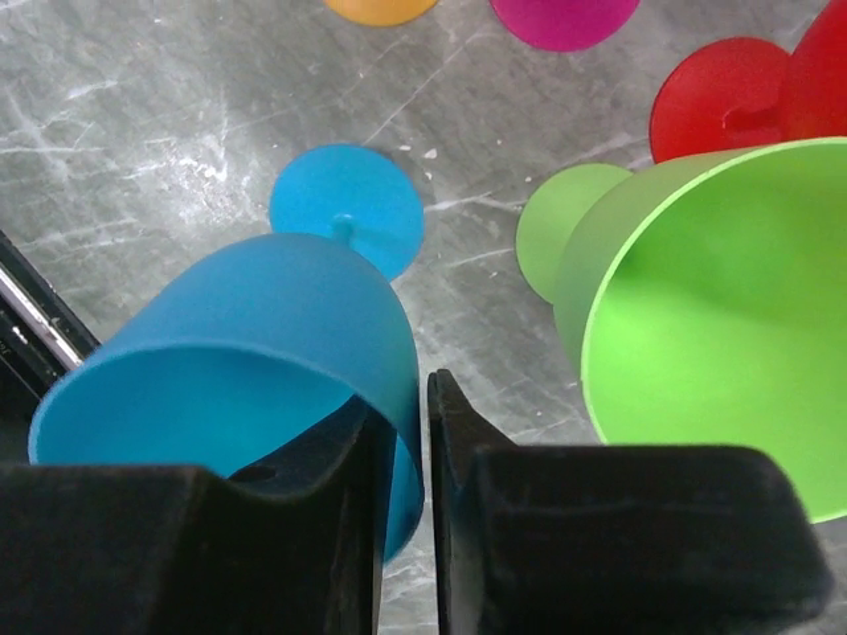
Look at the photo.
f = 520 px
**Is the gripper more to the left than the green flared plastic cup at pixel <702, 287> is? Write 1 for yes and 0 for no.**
1

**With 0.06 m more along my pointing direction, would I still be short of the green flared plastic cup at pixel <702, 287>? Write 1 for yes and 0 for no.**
0

